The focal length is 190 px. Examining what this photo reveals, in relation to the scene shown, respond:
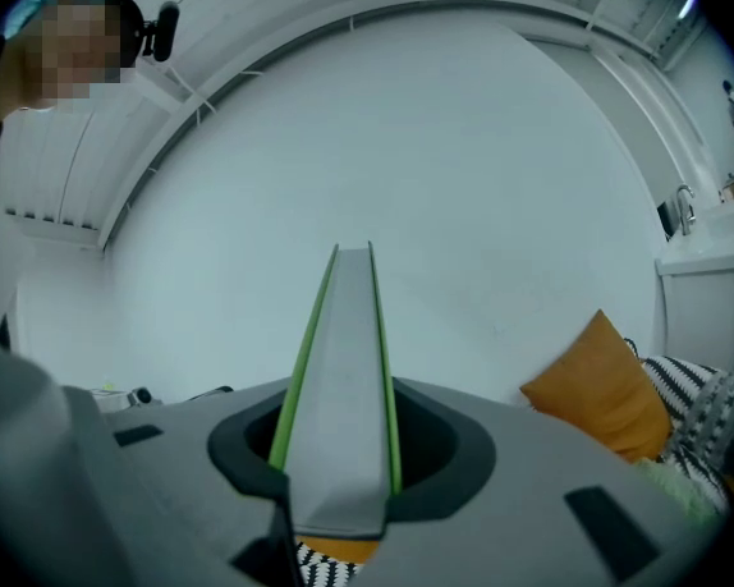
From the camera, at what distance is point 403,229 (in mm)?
572

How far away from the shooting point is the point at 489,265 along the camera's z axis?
1.727 ft

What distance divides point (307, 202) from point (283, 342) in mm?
513

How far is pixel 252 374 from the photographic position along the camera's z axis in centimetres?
68.2

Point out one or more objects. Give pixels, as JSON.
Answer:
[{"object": "book", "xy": [345, 385]}]

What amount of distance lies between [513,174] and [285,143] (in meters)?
0.894

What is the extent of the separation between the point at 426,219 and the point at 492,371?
1.688 ft

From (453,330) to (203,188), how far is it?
52.22 inches

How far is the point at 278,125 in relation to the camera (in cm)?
66.1

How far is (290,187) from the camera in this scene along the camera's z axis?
0.646m

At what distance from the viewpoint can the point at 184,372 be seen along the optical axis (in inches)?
30.84

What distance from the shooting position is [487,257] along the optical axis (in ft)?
1.728

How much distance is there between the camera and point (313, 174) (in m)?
0.627

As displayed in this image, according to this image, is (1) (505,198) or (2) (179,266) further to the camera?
(2) (179,266)

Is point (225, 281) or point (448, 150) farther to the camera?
point (225, 281)

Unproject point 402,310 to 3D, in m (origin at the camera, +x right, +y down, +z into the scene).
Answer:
(0.106, 0.050, 0.576)

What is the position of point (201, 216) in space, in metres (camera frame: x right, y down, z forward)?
(-0.846, -0.386, 0.748)

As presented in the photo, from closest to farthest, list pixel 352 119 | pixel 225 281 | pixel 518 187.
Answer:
pixel 518 187
pixel 352 119
pixel 225 281
